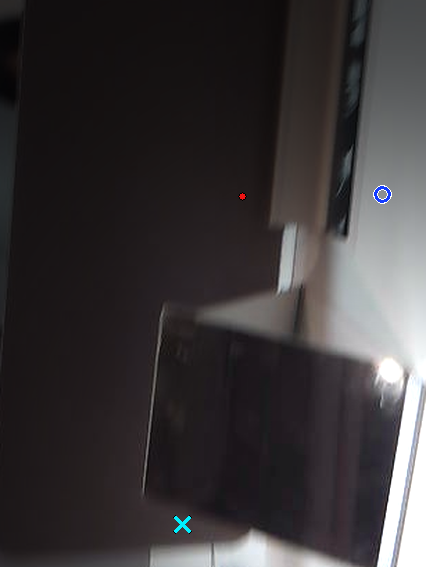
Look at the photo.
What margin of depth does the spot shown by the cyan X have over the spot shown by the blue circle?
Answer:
about 22.2 centimeters
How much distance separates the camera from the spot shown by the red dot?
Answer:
about 73.9 centimeters
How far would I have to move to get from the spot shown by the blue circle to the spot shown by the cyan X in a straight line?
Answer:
about 47.8 centimeters
